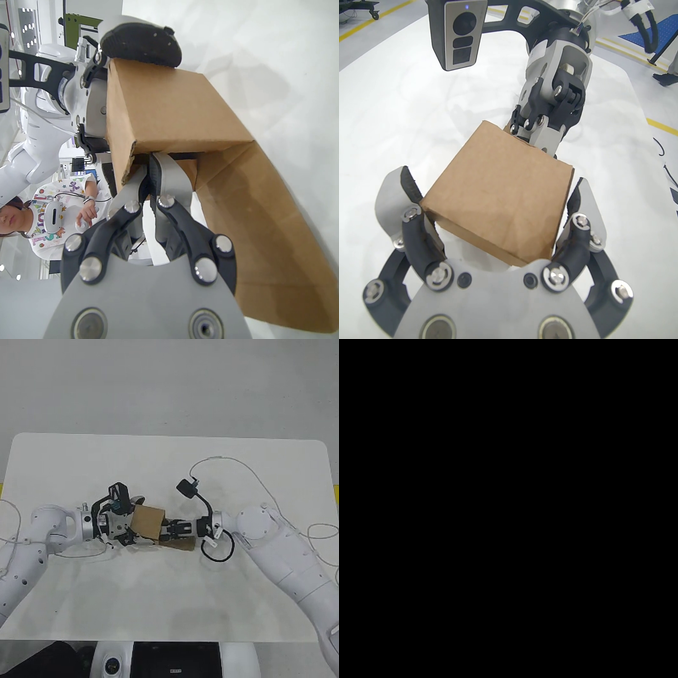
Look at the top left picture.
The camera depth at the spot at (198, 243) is 6.9 centimeters.
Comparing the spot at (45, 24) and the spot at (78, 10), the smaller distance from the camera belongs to the spot at (78, 10).
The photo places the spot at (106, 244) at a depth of 6.2 centimeters.
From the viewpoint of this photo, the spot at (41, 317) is 28.1 centimeters away.
